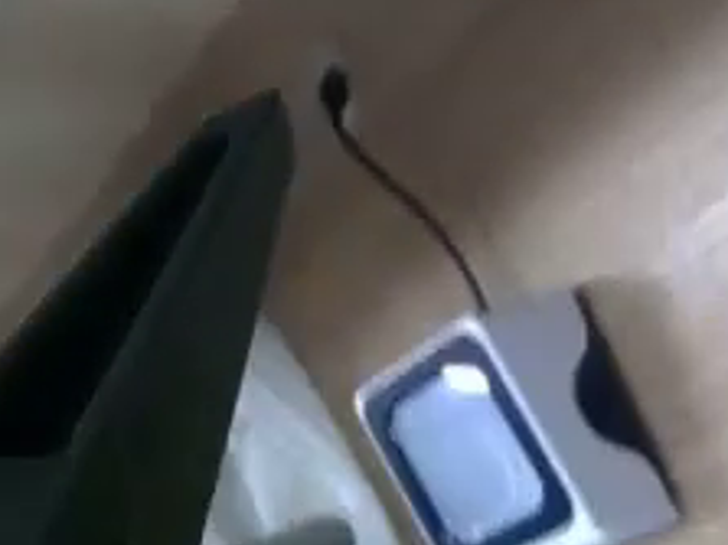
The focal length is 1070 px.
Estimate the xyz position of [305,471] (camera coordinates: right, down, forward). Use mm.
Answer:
(-26, 100, 577)

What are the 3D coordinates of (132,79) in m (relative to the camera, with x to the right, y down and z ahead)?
(-0.122, -0.106, 0.619)

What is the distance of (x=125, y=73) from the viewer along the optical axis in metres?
0.61

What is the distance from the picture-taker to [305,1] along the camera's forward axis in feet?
1.95

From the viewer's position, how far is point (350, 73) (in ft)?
1.88

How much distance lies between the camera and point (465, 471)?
46.6 centimetres

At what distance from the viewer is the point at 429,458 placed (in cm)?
47.9

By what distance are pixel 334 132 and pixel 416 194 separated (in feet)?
0.22

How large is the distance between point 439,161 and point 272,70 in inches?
5.32

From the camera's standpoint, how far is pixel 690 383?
1.440 feet

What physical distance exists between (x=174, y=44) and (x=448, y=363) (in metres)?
0.25

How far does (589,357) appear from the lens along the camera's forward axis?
46.4 centimetres

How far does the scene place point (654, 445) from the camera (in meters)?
0.46

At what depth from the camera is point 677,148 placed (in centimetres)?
43.0

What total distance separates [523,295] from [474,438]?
0.250 feet

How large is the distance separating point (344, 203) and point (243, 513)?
0.618ft

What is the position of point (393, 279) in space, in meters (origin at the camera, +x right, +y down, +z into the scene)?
(0.017, 0.002, 0.563)
